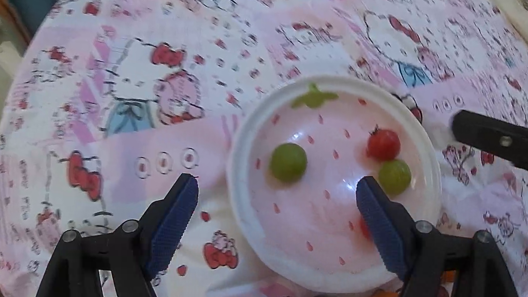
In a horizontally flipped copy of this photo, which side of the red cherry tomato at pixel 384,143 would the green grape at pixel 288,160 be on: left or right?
right
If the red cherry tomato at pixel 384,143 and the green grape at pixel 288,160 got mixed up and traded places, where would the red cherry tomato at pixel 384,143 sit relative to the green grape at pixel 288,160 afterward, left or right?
left
